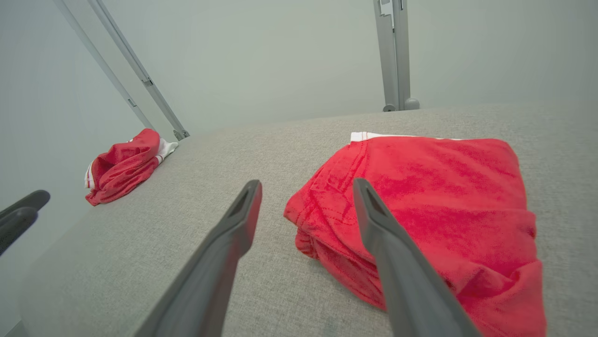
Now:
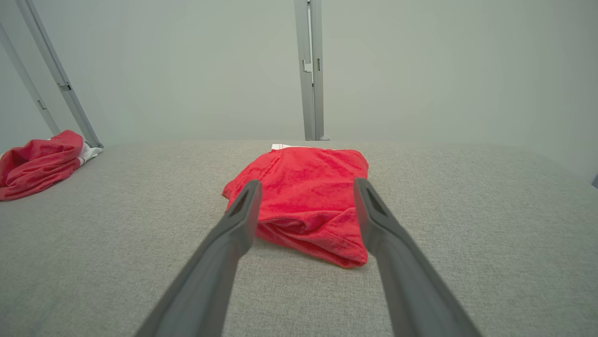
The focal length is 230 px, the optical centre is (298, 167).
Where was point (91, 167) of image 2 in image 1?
[168, 165]
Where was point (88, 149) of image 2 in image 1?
[166, 144]
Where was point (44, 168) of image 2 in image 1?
[126, 172]
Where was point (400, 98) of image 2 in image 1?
[533, 29]
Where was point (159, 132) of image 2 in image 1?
[230, 114]
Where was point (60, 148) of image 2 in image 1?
[138, 150]
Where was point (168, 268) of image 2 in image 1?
[229, 317]
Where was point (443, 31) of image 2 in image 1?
out of view
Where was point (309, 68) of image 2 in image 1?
[387, 10]
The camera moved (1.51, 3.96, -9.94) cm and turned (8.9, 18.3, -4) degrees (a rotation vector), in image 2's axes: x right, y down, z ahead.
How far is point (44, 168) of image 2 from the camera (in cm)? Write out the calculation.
Match in image 1: (126, 172)
Lens distortion: too large to triangulate
Depth ≈ 42.2 cm
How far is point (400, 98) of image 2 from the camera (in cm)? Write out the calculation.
Match in image 1: (533, 29)
Lens distortion: too large to triangulate
Depth ≈ 72.8 cm
